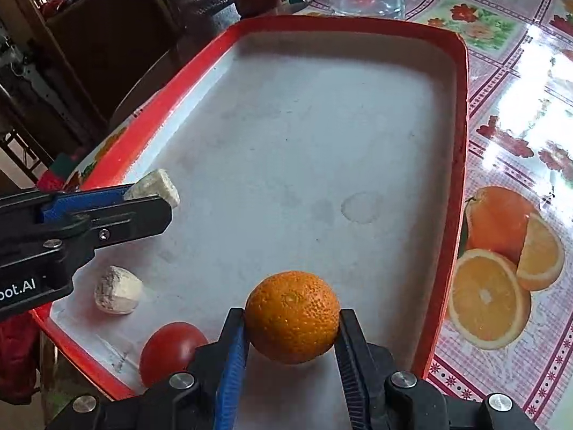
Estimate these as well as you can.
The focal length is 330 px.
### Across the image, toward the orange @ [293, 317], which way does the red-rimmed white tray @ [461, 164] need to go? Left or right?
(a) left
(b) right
(a)

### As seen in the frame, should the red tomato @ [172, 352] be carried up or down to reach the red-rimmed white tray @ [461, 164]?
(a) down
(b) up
(b)

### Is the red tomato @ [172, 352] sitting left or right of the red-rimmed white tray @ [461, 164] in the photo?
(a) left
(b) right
(a)

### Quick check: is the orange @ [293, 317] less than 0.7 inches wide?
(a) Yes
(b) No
(b)

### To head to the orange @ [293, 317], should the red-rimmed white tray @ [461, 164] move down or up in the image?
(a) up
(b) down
(b)

